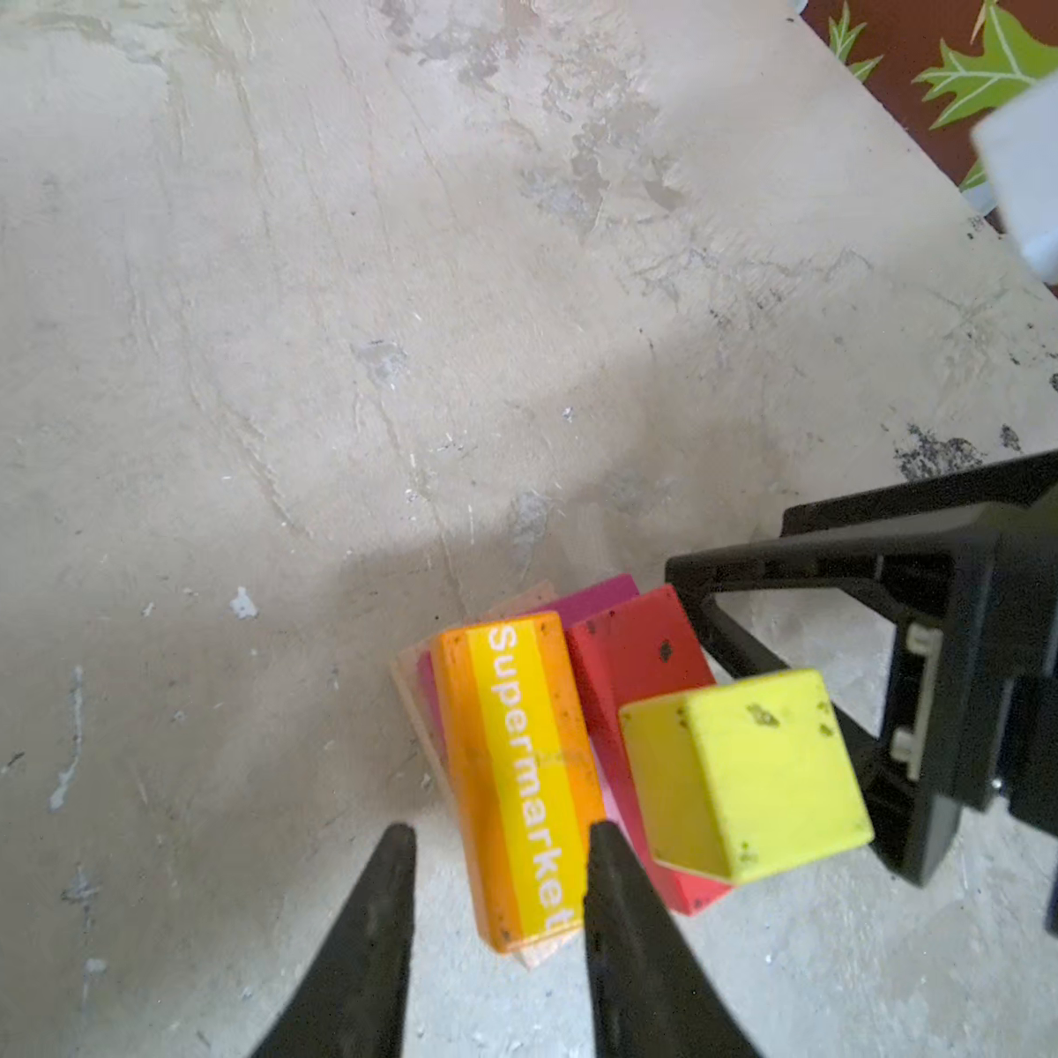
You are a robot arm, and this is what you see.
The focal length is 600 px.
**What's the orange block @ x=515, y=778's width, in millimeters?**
30

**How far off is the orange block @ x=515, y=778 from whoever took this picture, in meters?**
0.121

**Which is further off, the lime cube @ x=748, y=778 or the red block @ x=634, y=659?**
red block

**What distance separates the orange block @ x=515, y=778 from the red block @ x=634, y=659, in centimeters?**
3.7

